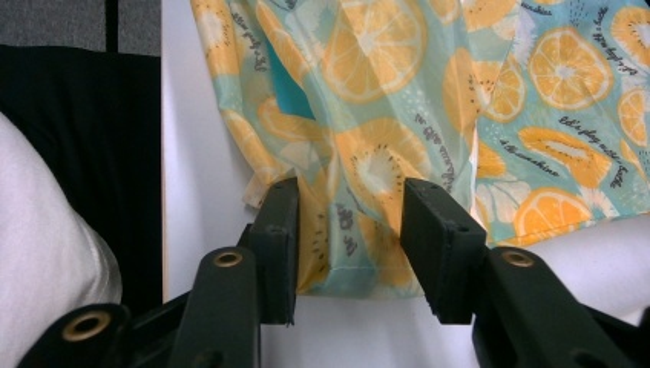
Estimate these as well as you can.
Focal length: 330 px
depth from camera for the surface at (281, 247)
7.3 centimetres.
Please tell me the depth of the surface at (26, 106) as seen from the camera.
23.6 centimetres.
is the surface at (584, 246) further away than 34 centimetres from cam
No.
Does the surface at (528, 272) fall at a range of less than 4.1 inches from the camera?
Yes.
